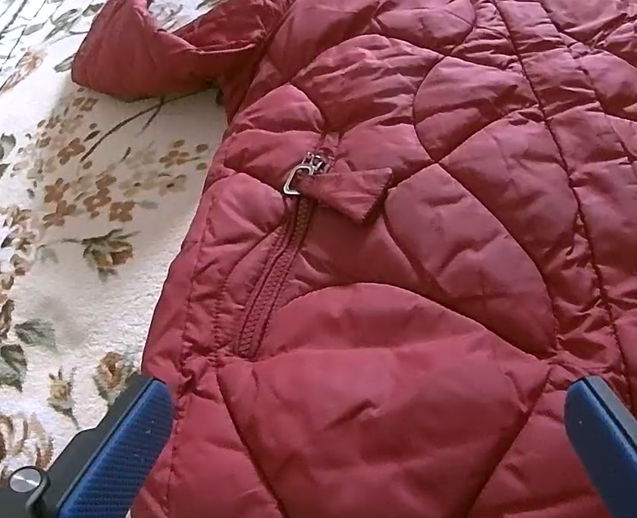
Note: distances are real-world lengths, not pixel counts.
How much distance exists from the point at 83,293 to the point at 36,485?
30.6 centimetres

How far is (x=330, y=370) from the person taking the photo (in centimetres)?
20.8

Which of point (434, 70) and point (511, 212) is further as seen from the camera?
point (434, 70)

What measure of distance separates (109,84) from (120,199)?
140 millimetres

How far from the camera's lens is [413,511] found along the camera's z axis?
6.58 inches

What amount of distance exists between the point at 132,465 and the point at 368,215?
19.0 cm

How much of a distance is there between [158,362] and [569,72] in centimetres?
31.8

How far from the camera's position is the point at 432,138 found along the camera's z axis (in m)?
0.275

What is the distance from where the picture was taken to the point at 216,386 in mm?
222

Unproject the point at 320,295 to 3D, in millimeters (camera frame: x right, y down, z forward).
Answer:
(1, 19, 244)

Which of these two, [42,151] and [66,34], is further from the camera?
[66,34]

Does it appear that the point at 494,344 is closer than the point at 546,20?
Yes

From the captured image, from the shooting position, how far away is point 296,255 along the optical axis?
26.8cm

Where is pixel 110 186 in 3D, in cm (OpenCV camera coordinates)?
(-19.5, -6.6, 40.2)

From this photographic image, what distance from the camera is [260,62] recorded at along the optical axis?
0.359 meters

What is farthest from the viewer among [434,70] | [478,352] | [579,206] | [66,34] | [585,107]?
[66,34]

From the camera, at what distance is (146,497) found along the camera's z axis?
0.194 m

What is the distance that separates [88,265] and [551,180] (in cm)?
34.6

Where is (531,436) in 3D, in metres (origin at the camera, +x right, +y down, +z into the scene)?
(0.088, 0.076, 0.173)

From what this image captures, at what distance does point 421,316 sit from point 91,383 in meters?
0.232

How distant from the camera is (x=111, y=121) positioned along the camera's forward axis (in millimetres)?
454

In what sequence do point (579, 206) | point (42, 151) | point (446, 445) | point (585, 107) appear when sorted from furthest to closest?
point (42, 151) > point (585, 107) > point (579, 206) > point (446, 445)

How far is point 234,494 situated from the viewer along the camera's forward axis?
184 mm
